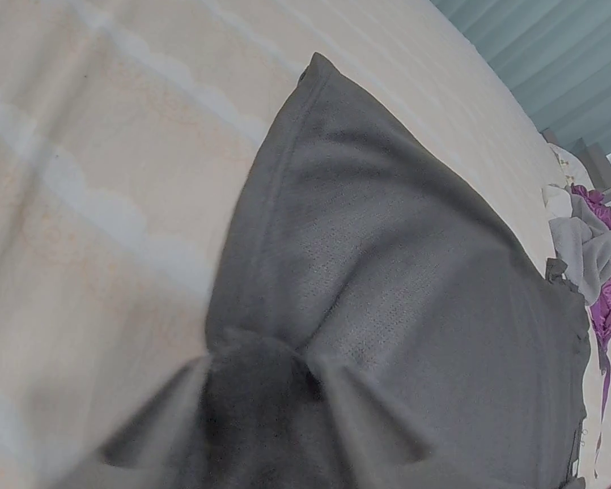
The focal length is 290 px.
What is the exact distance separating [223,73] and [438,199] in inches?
6.72

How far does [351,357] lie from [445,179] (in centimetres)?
16.4

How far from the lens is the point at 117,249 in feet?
0.290

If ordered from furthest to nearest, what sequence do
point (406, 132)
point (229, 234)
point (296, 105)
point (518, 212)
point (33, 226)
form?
1. point (518, 212)
2. point (406, 132)
3. point (296, 105)
4. point (229, 234)
5. point (33, 226)

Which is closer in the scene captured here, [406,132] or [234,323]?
[234,323]

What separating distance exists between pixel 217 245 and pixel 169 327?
3.6cm

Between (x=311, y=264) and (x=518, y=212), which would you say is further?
(x=518, y=212)

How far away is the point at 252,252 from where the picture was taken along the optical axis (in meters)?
0.114

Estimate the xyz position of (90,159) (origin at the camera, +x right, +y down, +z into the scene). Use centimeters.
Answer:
(-8.0, -3.1, 8.9)

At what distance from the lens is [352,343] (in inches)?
4.92

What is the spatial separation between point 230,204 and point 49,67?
104 millimetres

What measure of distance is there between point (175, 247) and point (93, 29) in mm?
122

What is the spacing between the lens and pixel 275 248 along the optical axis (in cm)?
12.1

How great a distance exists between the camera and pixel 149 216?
0.098m

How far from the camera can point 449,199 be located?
0.721 ft

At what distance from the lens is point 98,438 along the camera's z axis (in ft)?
0.222

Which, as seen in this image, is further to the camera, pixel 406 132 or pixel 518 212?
pixel 518 212

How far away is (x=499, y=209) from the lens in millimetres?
314

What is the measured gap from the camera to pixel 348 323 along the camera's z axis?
0.419 feet

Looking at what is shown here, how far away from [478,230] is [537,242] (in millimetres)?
242

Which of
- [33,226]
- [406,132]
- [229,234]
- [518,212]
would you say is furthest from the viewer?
[518,212]

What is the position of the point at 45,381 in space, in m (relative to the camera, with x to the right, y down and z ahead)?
(-0.075, 0.044, 0.064)

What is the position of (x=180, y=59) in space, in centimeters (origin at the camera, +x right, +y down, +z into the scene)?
(-6.4, -9.6, 12.6)
